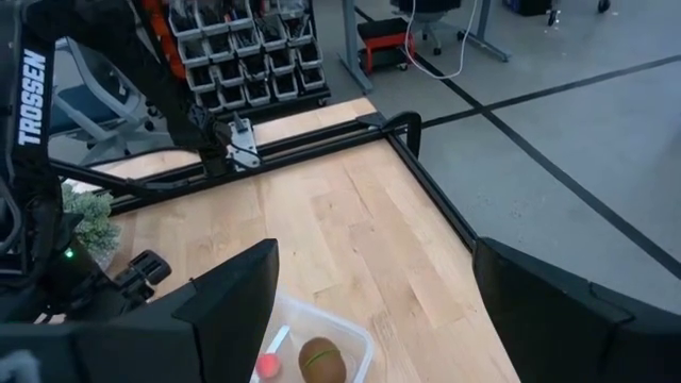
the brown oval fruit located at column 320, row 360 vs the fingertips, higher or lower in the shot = Lower
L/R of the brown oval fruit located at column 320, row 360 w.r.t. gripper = Left
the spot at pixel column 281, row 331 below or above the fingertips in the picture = Below
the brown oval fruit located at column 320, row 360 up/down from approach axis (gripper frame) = 11 inches down
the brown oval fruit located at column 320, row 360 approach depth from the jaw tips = 8 inches
